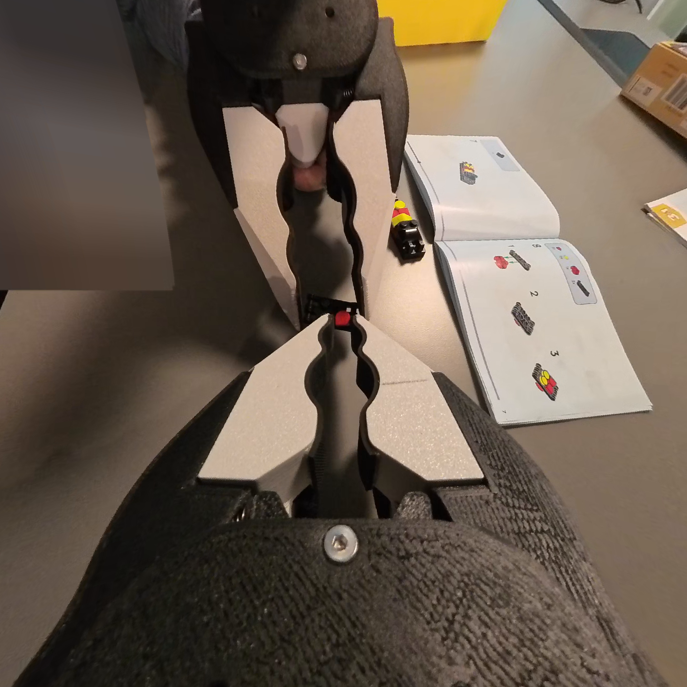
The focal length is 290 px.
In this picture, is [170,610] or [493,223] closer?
[170,610]

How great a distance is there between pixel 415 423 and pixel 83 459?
0.518 feet

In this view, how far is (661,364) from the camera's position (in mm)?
188

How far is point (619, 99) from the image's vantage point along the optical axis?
0.34m

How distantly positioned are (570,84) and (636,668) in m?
0.52

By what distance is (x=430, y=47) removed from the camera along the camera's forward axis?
35.4 cm

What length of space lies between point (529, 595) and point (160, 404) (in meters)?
0.16

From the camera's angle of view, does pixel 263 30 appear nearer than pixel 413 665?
No

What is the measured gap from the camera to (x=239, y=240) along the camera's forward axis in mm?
201

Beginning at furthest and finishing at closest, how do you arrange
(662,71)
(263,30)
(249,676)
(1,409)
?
(662,71)
(1,409)
(263,30)
(249,676)

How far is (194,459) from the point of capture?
0.07m

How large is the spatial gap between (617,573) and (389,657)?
171 millimetres

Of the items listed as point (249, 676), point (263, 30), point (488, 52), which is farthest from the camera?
point (488, 52)

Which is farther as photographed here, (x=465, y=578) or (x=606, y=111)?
(x=606, y=111)

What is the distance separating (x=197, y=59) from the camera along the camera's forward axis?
12.1 centimetres

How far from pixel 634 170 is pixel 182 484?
17.12 inches

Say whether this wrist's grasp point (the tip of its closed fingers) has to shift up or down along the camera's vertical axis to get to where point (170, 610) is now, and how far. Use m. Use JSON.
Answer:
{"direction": "down", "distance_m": 0.053}

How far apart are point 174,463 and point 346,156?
0.14 m

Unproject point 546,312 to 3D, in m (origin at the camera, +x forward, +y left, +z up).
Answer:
(0.191, -0.134, 0.021)

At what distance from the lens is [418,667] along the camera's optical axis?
0.04 meters

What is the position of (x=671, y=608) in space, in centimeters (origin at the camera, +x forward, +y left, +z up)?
(13.2, -15.0, -12.2)

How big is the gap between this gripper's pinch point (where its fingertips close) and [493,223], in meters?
0.15

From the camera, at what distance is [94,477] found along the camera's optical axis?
0.13 m

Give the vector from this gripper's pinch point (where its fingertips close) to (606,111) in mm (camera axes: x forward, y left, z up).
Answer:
(172, -297, 249)

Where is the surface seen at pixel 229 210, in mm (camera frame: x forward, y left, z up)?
(212, 84, 98)

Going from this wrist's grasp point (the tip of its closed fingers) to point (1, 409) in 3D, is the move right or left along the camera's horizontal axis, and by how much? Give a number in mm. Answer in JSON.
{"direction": "left", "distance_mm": 168}

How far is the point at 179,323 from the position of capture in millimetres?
170
